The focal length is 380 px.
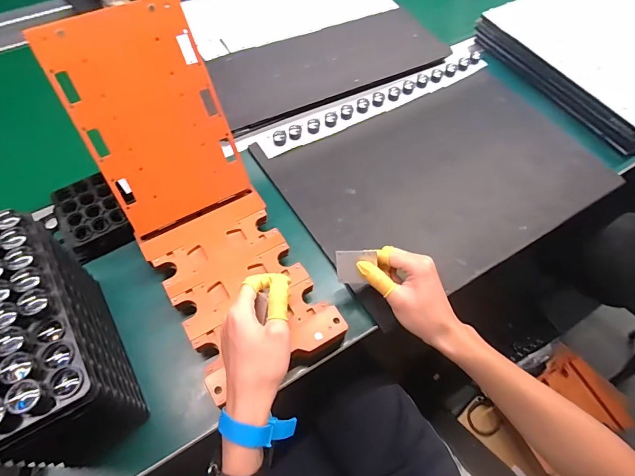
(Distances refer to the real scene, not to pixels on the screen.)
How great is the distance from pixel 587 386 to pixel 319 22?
3.391 feet

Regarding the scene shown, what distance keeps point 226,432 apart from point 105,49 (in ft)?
1.351

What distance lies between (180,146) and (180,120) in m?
0.030

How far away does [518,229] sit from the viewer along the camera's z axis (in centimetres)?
57.1

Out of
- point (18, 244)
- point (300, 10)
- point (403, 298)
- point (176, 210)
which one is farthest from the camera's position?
point (300, 10)

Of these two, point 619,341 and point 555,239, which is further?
point 619,341

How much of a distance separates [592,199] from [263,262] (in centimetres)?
51.7

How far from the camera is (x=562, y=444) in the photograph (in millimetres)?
392

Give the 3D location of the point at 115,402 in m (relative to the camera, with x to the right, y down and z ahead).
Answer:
(-0.179, 0.147, 0.324)

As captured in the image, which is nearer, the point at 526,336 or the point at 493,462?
the point at 493,462

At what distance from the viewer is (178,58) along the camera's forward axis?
448 millimetres

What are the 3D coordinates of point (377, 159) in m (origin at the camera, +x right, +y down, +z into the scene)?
(0.094, -0.122, 0.617)

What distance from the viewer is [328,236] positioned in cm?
53.7

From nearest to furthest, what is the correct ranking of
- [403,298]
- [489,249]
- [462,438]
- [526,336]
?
[403,298] → [489,249] → [462,438] → [526,336]

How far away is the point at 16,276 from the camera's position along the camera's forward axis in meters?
0.305

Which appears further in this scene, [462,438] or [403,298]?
[462,438]

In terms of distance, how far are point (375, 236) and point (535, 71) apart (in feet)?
1.550

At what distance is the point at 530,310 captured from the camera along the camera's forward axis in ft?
3.318

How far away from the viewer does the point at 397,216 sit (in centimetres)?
55.6

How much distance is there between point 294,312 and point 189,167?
0.224m

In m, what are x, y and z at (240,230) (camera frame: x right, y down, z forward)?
(-0.103, -0.009, 0.502)

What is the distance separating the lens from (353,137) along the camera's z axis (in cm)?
63.7

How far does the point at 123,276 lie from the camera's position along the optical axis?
489 mm
